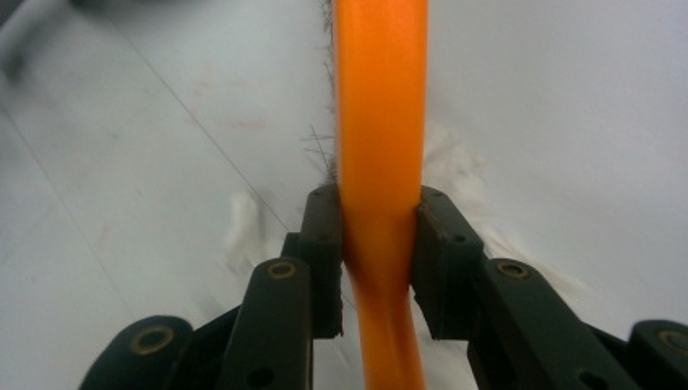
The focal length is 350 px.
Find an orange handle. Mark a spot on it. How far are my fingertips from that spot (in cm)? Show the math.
Where the fingertips would meet: pixel (371, 215), depth ≈ 11.2 cm
Orange handle: pixel (382, 122), depth ≈ 8.6 cm
Forward = object depth − fingertip depth = 8.6 − 11.2 = -2.6 cm
Right of the fingertips ≈ 0.1 cm
Down from the fingertips ≈ -2.4 cm
Straight-line distance = √(forward² + right² + down²) = √((-2.6)² + 0.1² + (-2.4)²) = 3.5 cm
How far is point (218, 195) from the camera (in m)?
0.176
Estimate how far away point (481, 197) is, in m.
0.141
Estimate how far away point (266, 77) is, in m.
0.179
